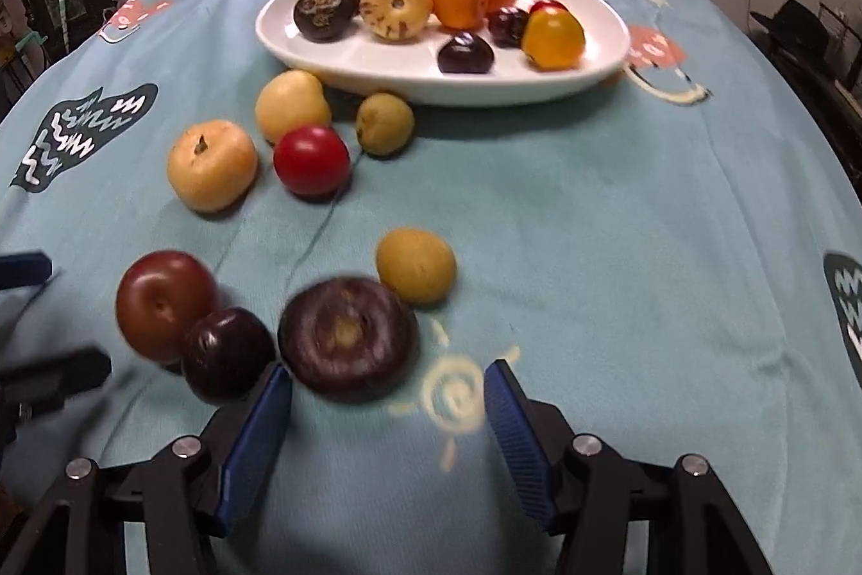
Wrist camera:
Before I pick it up, is the red tomato seen at column 312, row 157 wider than 0.58 inches? True or false?
True
Hey, how wide's the dark round fruit seen at column 347, row 337?
It measures about 1.6 inches.
Can you see whether the white oval plate or the dark round fruit seen at column 347, row 337 is farther from the camera?
Probably the white oval plate.
